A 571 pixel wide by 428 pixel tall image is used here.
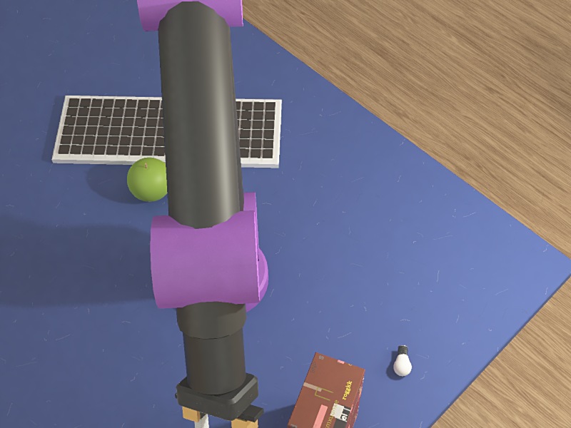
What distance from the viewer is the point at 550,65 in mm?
2456

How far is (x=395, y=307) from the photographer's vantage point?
1.246 meters

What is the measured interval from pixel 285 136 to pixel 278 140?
0.080ft

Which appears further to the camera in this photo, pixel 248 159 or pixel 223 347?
pixel 248 159

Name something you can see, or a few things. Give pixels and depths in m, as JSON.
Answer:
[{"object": "keyboard", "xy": [142, 130], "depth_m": 1.398}]

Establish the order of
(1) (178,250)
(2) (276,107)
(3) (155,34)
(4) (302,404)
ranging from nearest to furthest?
(1) (178,250)
(4) (302,404)
(2) (276,107)
(3) (155,34)

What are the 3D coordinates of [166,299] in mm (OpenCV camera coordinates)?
(-113, 81, 832)

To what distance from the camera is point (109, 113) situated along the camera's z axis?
1.418m

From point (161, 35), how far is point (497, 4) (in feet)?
6.362

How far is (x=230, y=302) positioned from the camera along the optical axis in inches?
33.46

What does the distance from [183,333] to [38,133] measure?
0.665 meters

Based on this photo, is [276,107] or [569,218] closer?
[276,107]

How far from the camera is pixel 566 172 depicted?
7.424ft

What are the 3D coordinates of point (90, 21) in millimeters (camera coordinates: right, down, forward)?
(-347, -343, 1550)

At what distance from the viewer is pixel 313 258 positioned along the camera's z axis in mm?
1290

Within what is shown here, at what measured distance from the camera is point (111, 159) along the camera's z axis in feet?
4.504

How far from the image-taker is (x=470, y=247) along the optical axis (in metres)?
1.296

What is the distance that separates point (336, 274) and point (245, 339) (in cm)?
16.5
